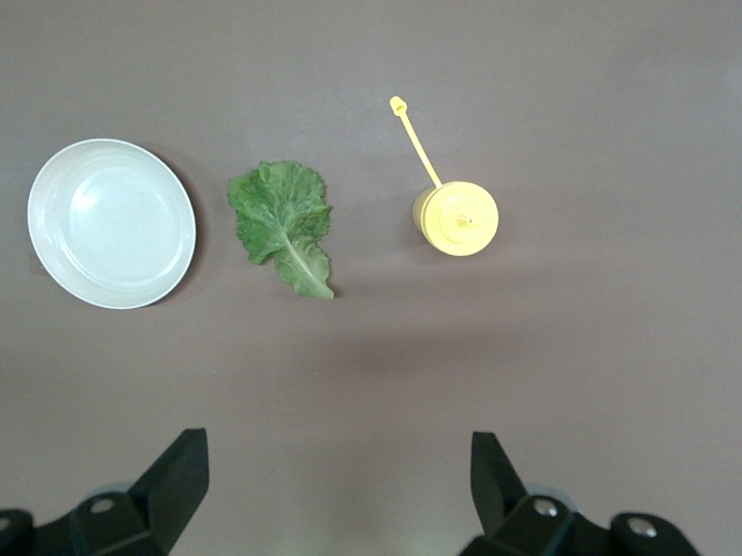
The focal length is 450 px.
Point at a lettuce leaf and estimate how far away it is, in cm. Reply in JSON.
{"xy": [276, 199], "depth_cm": 52.1}
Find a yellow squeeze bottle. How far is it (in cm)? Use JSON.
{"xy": [455, 213], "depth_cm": 36.0}
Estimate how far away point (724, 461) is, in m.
0.581
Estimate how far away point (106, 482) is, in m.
0.612
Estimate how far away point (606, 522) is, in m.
0.600
